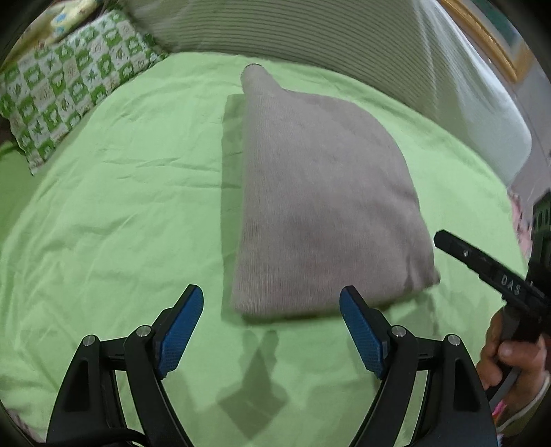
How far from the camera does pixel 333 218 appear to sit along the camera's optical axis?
170 mm

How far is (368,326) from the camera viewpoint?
0.075m

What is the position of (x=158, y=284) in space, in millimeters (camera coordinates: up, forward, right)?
(-50, 174, -106)

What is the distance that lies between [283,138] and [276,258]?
4.37 inches

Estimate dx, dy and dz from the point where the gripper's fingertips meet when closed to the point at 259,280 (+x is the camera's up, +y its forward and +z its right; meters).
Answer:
(-0.001, 0.020, -0.009)

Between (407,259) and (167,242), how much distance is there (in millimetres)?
240

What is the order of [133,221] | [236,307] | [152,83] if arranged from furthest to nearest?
1. [152,83]
2. [133,221]
3. [236,307]

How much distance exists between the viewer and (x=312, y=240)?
162 millimetres

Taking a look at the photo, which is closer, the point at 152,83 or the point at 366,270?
the point at 366,270

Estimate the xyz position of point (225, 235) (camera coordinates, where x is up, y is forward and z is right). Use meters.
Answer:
(-0.004, 0.208, -0.047)

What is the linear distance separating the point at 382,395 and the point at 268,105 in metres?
0.248

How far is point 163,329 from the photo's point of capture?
2.82 inches

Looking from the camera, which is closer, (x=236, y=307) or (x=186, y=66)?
(x=236, y=307)

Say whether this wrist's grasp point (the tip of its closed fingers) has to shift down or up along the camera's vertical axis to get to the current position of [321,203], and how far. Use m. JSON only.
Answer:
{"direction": "up", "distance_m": 0.057}

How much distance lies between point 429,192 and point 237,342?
37.3 centimetres

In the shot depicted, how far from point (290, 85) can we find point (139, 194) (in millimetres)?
303

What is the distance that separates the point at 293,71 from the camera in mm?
323

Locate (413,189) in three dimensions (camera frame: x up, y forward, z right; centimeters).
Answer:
(5.0, 21.0, 16.7)

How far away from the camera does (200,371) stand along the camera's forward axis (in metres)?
0.150

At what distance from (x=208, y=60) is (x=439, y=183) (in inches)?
19.92

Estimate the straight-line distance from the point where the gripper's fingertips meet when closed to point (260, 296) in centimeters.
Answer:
2.3

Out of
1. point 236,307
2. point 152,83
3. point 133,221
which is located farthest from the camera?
point 152,83

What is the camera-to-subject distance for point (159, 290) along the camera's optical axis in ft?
0.565

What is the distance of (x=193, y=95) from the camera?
0.270 m

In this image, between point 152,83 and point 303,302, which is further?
point 152,83

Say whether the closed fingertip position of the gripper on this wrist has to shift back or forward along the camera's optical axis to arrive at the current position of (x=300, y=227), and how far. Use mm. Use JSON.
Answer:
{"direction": "forward", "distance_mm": 32}

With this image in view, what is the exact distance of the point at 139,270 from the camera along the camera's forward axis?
174 millimetres
